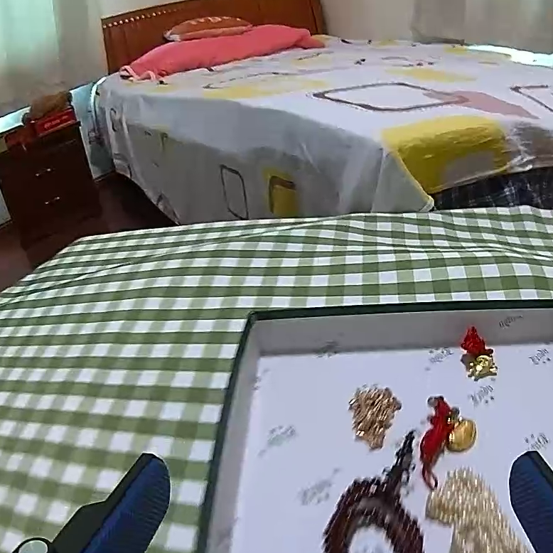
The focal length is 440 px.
### Find the true width of the gold charm at pixel x=374, y=407.
A. 4.1 cm
B. 2.8 cm
B. 2.8 cm

### distance from the nightstand at pixel x=46, y=183 to the tray at pixel x=287, y=449?
A. 127.2 cm
B. 199.2 cm
C. 311.8 cm
B. 199.2 cm

### What's the camera's distance to the gold charm at pixel x=374, y=407?
A. 13.9 cm
B. 47.4 cm
C. 25.6 cm
D. 7.5 cm
C. 25.6 cm

